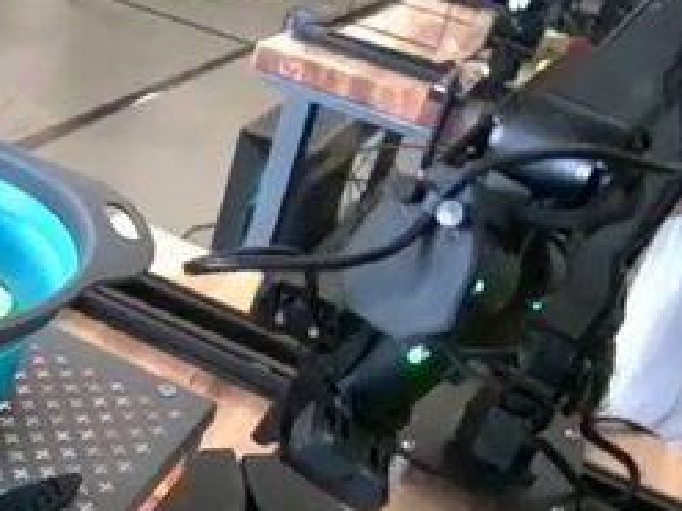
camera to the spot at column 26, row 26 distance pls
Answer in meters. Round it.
4.15 m
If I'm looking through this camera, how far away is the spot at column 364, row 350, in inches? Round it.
18 in
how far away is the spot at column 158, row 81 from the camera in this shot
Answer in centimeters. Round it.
394 cm
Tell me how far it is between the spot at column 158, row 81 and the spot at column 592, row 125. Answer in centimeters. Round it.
367 cm
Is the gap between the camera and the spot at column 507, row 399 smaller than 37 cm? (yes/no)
no
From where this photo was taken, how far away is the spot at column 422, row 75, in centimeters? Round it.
173 cm
